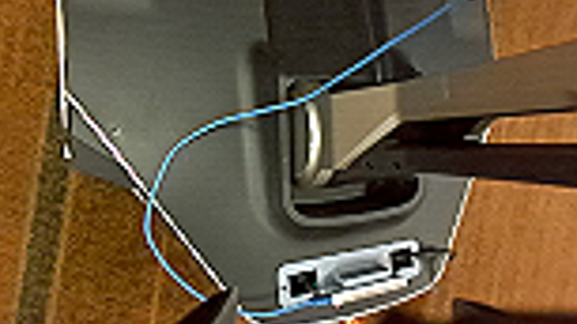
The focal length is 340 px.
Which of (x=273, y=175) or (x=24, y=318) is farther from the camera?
(x=24, y=318)

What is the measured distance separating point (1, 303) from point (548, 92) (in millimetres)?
779

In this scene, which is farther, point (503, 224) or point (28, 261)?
point (503, 224)

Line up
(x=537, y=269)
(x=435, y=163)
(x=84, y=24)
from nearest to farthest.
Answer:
1. (x=435, y=163)
2. (x=84, y=24)
3. (x=537, y=269)

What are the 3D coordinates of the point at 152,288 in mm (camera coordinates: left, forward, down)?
(263, 661, 245)

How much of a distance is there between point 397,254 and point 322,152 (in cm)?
23.5

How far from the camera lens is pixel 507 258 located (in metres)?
1.135

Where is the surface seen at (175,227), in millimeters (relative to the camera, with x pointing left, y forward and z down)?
(121, 366, 71)

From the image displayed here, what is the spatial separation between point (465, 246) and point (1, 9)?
124.0 cm

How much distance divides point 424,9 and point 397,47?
8.8 centimetres

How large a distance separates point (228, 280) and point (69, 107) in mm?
247

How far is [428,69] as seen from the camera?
1.717 feet

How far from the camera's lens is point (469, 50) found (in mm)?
564

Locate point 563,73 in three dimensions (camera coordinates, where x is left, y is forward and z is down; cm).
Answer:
(-13.1, 16.5, -4.2)

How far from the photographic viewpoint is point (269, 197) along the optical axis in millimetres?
392

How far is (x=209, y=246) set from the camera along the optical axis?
0.378 metres

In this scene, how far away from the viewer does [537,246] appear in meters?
1.191

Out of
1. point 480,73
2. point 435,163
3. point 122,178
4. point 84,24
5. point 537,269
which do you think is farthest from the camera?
point 537,269

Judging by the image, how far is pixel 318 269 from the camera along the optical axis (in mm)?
426

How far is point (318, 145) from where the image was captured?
0.339 meters

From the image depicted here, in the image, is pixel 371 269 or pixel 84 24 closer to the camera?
pixel 84 24

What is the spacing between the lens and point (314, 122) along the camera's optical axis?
340mm

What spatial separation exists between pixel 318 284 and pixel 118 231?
408mm
